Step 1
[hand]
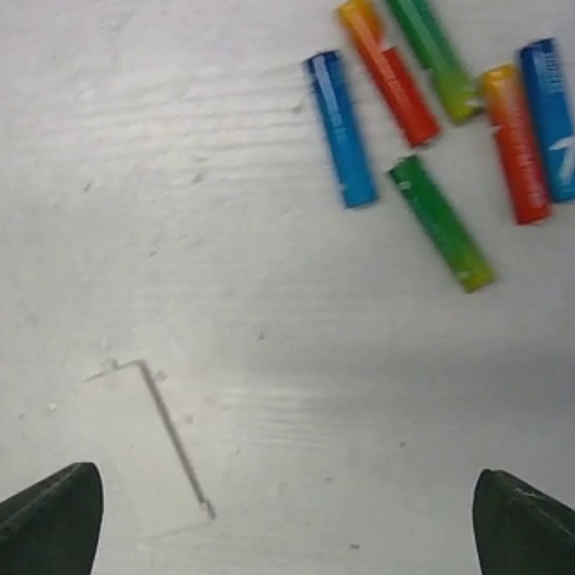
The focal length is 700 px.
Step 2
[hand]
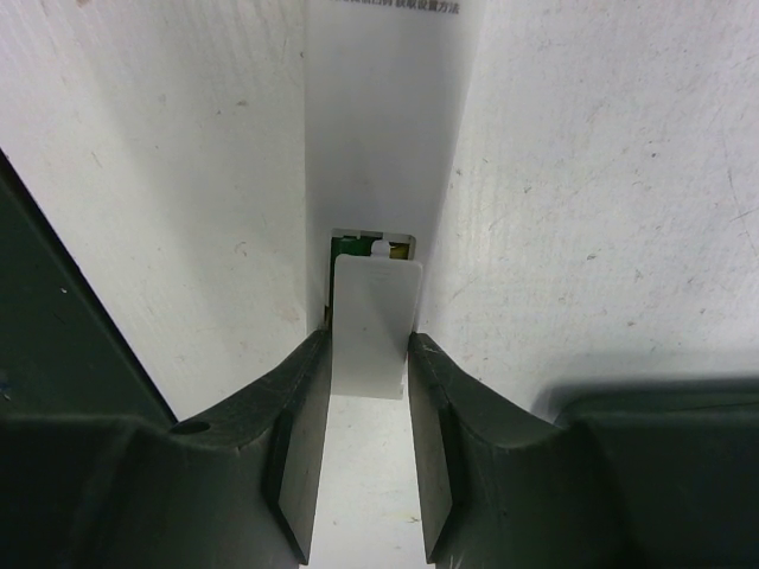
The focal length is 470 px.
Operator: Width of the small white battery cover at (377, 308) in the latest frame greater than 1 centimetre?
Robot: yes
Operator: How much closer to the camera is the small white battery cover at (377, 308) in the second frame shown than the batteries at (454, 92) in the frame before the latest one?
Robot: 5 centimetres
